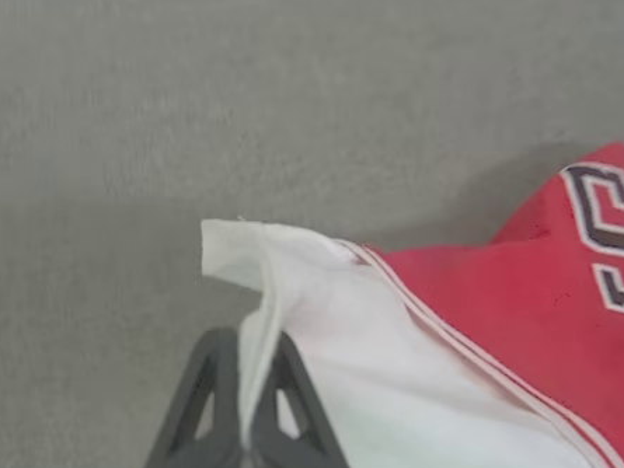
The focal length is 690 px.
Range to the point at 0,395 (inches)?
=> approx. 9.9in
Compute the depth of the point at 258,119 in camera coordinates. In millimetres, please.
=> approx. 300mm
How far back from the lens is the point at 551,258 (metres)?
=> approx. 0.253m
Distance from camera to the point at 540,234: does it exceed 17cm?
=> yes
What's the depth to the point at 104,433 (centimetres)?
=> approx. 25.2cm
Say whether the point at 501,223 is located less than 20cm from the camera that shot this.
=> no
